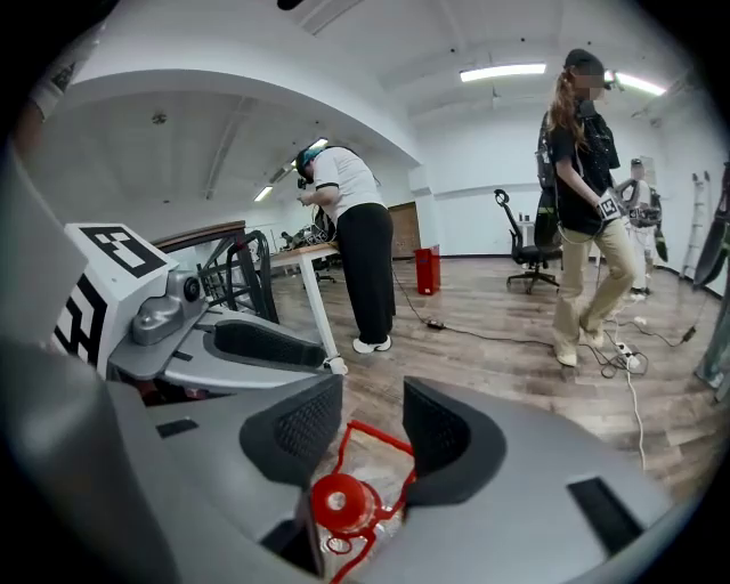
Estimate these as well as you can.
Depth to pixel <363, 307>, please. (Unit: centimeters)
101.6

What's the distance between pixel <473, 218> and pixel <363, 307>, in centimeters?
352.3

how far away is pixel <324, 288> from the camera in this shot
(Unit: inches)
124.6

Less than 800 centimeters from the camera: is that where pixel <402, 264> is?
yes

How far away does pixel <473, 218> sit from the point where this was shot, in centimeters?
314.2

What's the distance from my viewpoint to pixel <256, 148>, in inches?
113.6

